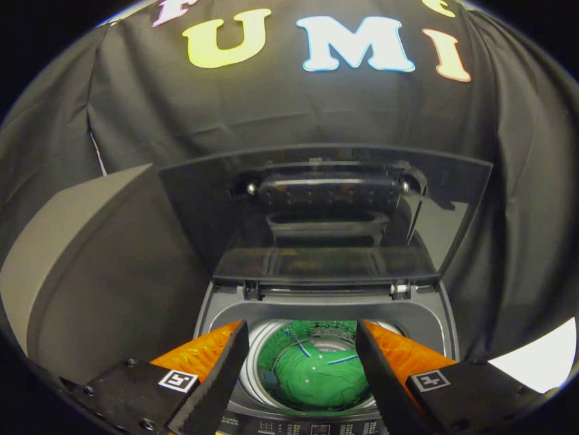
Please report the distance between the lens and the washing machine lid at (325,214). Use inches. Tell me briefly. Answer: Roughly 9.2 inches from the viewpoint.
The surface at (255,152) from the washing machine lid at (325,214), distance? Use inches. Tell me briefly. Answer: Just about 4.0 inches.
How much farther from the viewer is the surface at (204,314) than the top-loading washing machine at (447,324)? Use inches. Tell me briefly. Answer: Roughly 3.0 inches farther from the camera.
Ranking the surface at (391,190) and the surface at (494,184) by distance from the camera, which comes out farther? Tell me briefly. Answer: I'd go with the surface at (494,184).
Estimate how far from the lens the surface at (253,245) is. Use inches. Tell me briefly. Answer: Depth: 10.9 inches.
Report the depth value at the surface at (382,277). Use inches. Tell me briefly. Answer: Roughly 11.1 inches.
